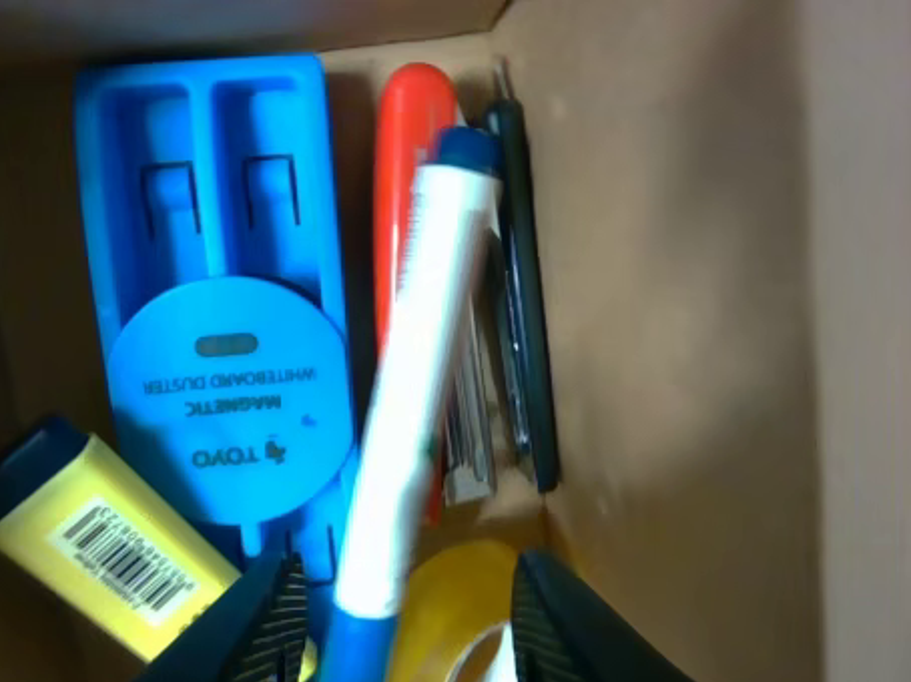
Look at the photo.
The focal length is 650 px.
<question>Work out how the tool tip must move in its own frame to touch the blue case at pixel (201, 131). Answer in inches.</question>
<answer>left 1.7, up 2.3, forward 2.8</answer>
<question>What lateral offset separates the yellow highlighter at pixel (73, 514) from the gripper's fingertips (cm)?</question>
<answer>left 6.0</answer>
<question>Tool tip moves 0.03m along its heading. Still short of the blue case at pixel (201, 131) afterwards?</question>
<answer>yes</answer>
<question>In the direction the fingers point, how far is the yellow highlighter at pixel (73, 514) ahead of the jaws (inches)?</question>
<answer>0.9</answer>
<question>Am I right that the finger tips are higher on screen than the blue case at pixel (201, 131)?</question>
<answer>no</answer>
